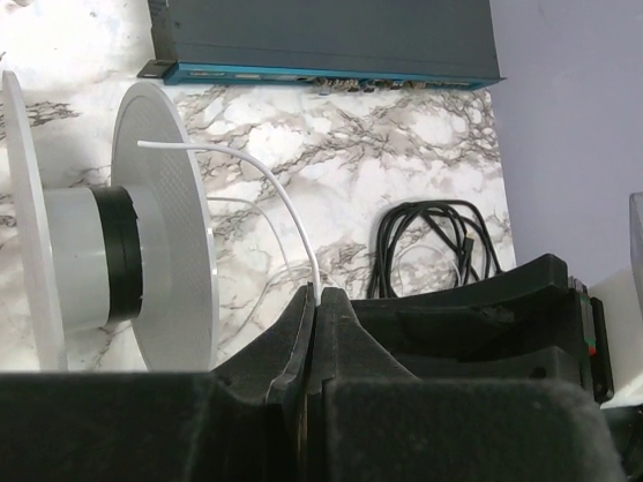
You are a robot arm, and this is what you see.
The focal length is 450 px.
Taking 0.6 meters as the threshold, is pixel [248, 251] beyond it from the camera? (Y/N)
N

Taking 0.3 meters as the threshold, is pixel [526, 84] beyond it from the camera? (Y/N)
Y

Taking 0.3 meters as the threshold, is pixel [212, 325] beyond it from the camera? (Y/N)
N

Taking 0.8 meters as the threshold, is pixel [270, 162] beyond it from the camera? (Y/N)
N

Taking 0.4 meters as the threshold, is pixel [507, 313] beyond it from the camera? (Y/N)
N

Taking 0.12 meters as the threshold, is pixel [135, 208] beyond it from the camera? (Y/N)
Y

